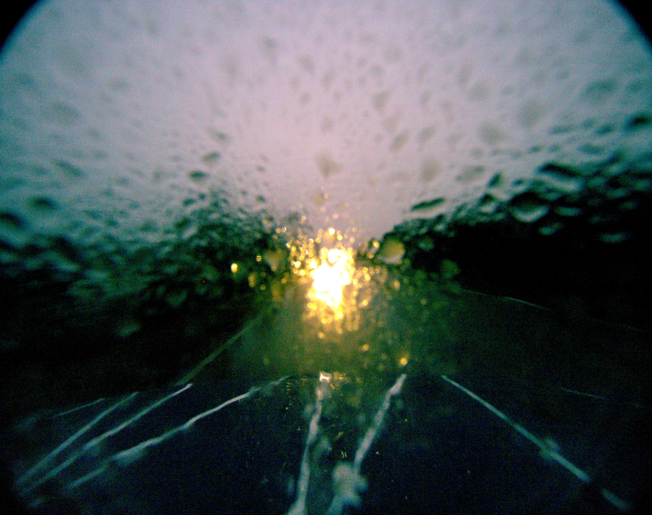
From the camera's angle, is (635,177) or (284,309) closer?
(284,309)

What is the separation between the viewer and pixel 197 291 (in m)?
11.5

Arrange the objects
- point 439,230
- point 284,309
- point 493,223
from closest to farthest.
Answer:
point 284,309 → point 493,223 → point 439,230

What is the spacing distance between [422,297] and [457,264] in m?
11.7

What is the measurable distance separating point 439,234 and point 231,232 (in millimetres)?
19636

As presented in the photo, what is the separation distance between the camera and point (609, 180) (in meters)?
8.94

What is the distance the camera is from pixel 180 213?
14.8 m

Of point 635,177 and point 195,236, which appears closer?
point 635,177

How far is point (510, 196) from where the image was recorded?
14930 mm

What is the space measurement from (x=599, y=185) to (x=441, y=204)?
1631cm

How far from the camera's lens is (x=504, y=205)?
678 inches

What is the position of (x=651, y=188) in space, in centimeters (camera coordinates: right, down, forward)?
(1162, -257, 822)

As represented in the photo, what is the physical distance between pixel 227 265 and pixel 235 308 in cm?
975

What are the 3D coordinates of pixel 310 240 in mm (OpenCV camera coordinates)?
(-4675, -5621, 64097)

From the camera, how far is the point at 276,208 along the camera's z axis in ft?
81.0

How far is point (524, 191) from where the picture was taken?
13291mm

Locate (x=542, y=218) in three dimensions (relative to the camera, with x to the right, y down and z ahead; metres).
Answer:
(11.77, -2.25, 12.54)

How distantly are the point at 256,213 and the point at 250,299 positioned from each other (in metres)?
17.0

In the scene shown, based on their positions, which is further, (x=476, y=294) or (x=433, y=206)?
(x=433, y=206)

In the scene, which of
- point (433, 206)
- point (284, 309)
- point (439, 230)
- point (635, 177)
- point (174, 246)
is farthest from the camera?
point (433, 206)

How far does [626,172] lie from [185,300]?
1802 centimetres

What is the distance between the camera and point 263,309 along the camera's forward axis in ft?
25.7

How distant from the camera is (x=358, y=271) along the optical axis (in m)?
25.8
